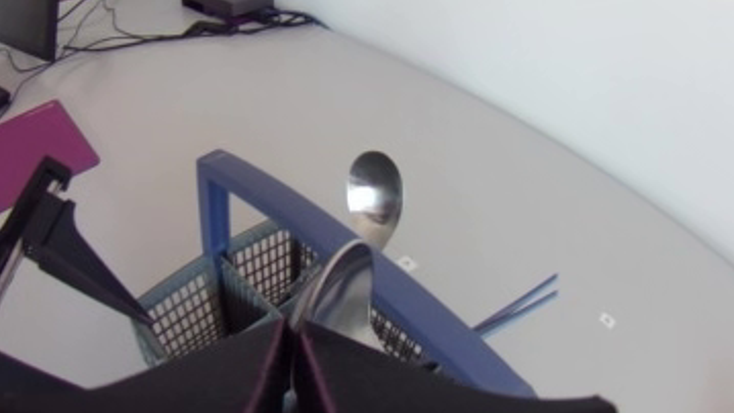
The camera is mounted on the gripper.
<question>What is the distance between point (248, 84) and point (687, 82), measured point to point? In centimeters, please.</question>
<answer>67.6 cm</answer>
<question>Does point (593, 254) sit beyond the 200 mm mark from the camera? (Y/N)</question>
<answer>Y</answer>
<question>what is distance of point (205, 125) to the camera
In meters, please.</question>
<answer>0.630 m</answer>
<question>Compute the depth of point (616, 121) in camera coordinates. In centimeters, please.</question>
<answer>62.0 cm</answer>
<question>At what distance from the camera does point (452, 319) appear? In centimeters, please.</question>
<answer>17.3 cm</answer>
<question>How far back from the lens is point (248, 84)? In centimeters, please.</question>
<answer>72.9 cm</answer>
